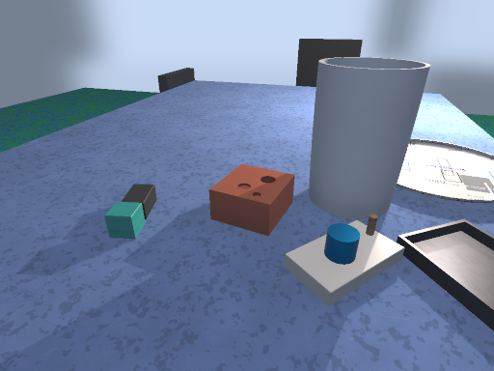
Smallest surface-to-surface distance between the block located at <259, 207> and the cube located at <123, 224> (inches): 3.2 in
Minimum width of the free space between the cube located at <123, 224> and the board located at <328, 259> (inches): 6.8 in
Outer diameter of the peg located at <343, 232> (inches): 1.2 in
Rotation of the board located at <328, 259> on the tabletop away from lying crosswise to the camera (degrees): 34 deg
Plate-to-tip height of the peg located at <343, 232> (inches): 1.0 in
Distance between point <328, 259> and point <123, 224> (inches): 8.9 in
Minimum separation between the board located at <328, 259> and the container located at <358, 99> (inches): 1.0 in
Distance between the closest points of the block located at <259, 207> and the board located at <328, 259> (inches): 1.9 in
